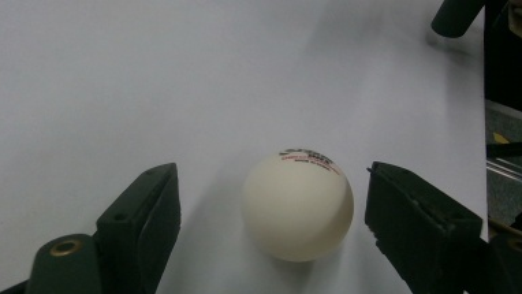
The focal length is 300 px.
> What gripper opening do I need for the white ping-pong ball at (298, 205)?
About 38 mm
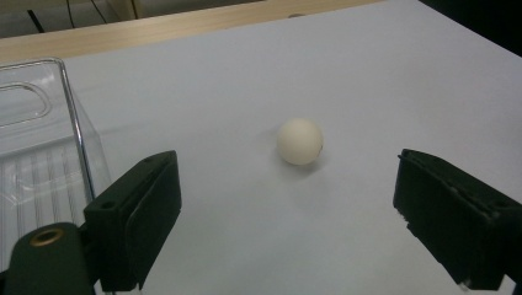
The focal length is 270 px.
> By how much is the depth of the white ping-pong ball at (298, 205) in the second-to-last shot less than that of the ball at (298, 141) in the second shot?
118 mm
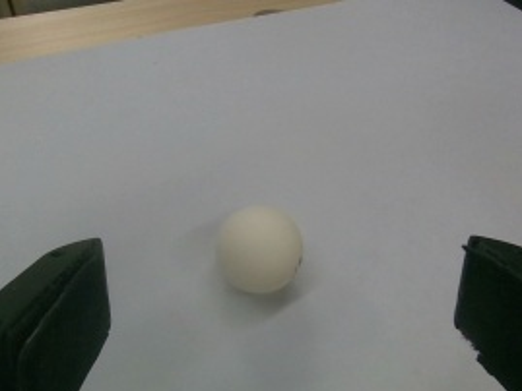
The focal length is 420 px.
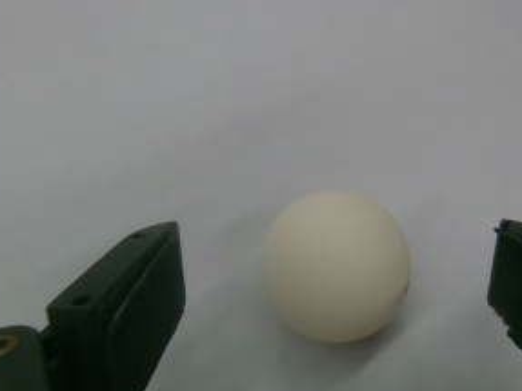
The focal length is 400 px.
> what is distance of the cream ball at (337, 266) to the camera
About 91 mm
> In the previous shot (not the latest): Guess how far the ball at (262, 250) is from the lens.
About 177 mm
